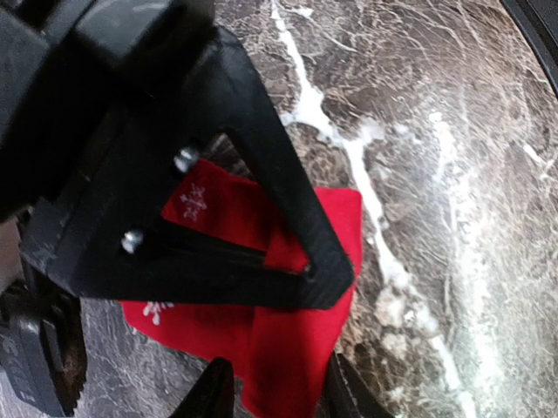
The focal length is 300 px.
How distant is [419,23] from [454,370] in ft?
0.478

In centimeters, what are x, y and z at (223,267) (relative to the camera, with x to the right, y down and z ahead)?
(-1.2, 1.4, 7.2)

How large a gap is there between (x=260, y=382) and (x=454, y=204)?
0.306ft

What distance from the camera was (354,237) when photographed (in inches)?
3.67

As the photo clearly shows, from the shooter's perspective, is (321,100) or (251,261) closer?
(251,261)

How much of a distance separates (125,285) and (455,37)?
0.154 meters

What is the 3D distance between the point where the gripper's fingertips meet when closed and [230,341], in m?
0.023

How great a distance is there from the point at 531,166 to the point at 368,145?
69 mm

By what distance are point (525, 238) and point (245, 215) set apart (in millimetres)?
108

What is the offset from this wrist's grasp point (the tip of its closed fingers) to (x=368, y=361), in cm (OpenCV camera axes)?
(3.3, 0.1, 0.4)

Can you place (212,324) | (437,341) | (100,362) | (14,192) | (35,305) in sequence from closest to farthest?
(14,192)
(35,305)
(437,341)
(212,324)
(100,362)

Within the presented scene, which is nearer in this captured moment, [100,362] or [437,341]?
[437,341]

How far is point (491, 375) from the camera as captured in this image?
79 millimetres

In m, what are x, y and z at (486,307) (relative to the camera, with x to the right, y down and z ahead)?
(0.077, 0.035, 0.085)

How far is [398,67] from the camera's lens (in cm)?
10.8

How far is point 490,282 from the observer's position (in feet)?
0.281

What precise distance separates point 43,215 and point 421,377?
124mm

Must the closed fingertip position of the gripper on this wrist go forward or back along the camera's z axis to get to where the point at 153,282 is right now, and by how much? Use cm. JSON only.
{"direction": "back", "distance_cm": 2.9}

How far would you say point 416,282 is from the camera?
9.5 centimetres

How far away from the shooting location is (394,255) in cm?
9.9

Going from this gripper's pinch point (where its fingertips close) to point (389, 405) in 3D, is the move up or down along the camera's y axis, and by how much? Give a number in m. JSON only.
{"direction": "down", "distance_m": 0.019}

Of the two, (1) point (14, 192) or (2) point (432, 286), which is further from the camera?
(2) point (432, 286)

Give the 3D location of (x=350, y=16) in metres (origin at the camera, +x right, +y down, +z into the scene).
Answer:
(0.038, -0.092, 0.119)

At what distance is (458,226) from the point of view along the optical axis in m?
0.093

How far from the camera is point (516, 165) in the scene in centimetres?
8.7

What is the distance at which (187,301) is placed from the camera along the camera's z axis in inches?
2.75

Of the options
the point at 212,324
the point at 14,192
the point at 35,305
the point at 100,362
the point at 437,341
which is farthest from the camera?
the point at 100,362
